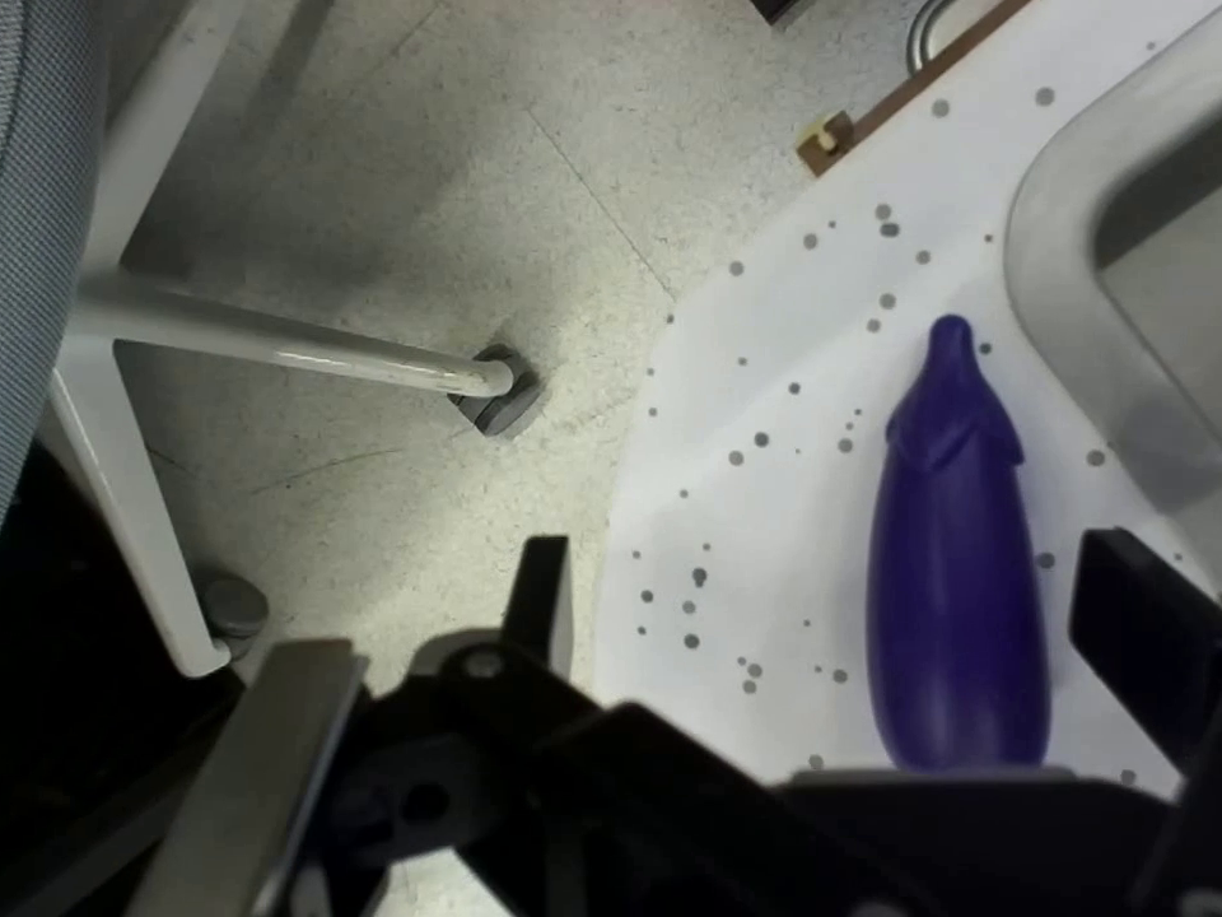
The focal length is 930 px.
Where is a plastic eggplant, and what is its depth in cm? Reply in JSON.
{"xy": [961, 600], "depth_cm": 15.1}
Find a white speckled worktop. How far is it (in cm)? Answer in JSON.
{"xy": [750, 534], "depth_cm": 18.6}
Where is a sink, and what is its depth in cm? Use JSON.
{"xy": [1157, 419], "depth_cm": 15.8}
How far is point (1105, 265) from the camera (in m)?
0.223
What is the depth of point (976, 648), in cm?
15.0
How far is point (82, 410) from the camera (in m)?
0.688
